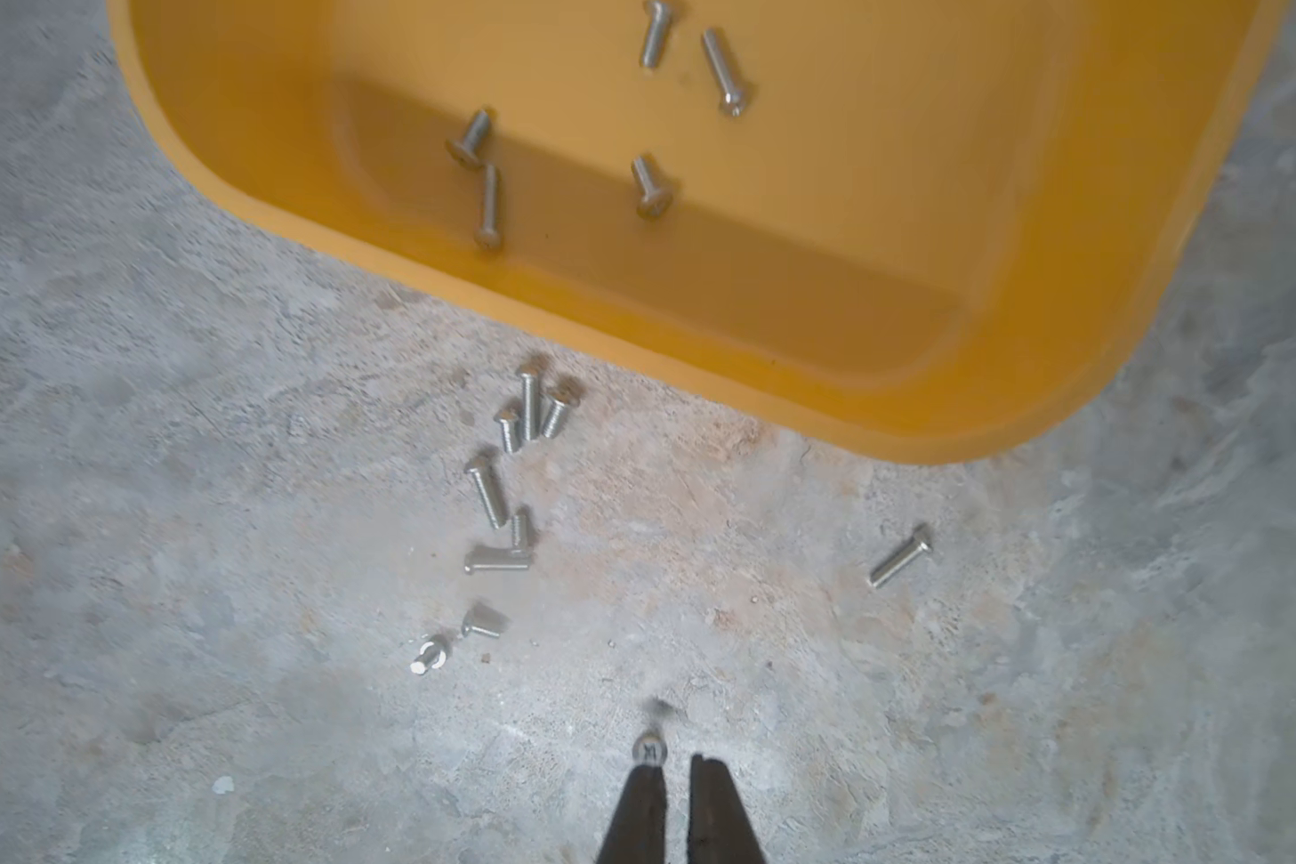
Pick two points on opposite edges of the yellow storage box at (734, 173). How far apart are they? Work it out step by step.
Real size ~ 23.1 cm
Edge pixels: (181, 173), (1217, 173)
Size in the image = 1217 - 181 = 1036 px
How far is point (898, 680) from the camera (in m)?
0.208
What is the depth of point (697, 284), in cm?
19.7
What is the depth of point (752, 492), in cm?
20.6
